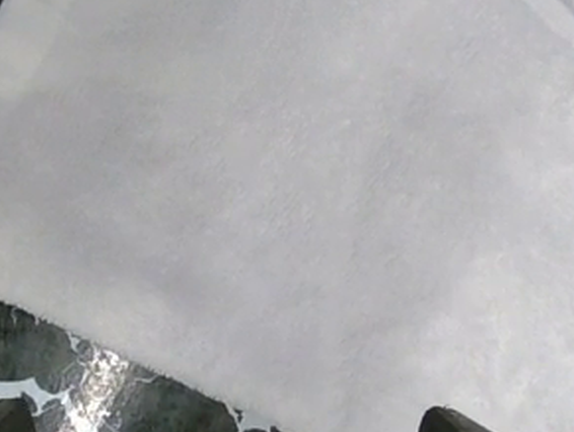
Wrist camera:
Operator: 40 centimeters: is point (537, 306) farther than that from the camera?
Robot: no
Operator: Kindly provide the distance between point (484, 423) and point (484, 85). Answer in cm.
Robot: A straight line from point (484, 423) to point (484, 85) would be 12.3 centimeters long.
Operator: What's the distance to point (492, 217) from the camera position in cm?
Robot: From the lens, point (492, 217) is about 27.5 centimeters away.
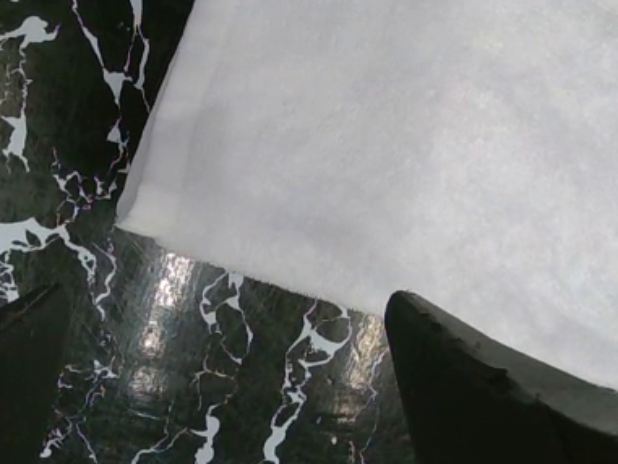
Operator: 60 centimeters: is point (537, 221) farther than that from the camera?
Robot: no
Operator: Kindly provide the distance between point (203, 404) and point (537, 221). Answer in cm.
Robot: A straight line from point (203, 404) to point (537, 221) would be 17.6 centimeters long.
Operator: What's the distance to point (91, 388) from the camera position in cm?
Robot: From the lens, point (91, 388) is about 26.6 centimeters away.
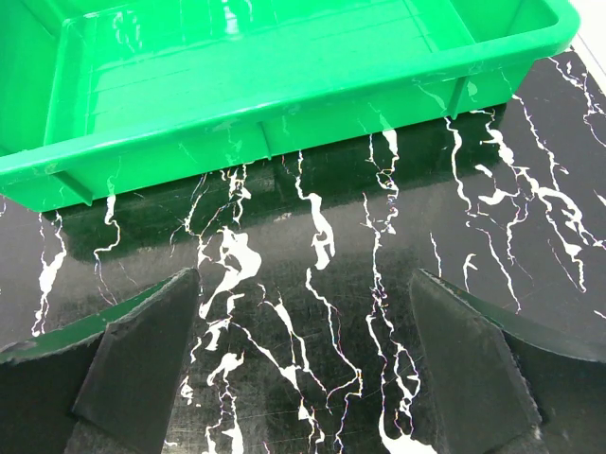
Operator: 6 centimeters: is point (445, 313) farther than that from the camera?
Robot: yes
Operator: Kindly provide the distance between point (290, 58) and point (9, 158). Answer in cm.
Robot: A straight line from point (290, 58) to point (9, 158) would be 20.5 centimeters long.
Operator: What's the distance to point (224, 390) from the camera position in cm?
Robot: From the lens, point (224, 390) is about 19.5 centimeters away.
